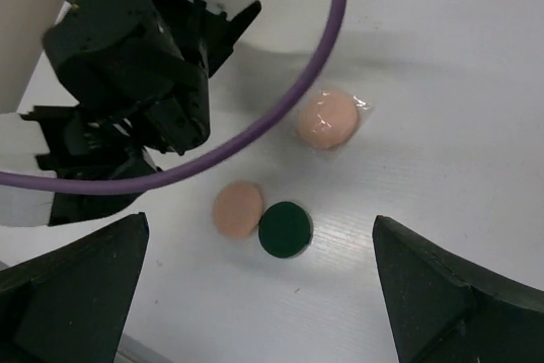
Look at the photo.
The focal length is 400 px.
Which direction, left or right, aligns the end effector with the peach disc at pixel [239, 209]? Reply in plain English.
To reach the peach disc at pixel [239, 209], the hand has to go left.
what's the forward distance to the peach disc at pixel [239, 209] from the fingertips along the tool axis
Reply in plain English.
Counting only the direction the gripper points, the peach disc at pixel [239, 209] is ahead of the jaw tips by 14.9cm.
